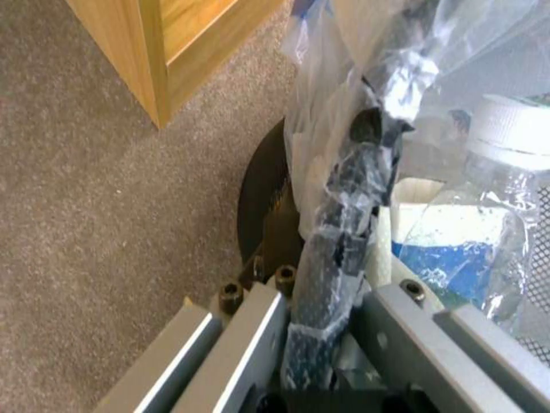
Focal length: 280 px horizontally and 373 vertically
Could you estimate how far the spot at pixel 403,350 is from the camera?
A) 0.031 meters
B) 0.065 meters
B) 0.065 meters
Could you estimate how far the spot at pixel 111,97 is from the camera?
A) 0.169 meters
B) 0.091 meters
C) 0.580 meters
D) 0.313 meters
D) 0.313 meters
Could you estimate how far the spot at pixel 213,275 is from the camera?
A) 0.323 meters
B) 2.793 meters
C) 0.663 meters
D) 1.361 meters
A) 0.323 meters
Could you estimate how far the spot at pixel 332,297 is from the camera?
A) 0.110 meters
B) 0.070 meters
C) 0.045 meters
B) 0.070 meters
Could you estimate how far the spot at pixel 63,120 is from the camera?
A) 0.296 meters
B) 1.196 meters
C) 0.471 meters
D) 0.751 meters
A) 0.296 meters
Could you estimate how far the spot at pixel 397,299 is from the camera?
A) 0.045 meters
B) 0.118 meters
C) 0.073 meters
C) 0.073 meters
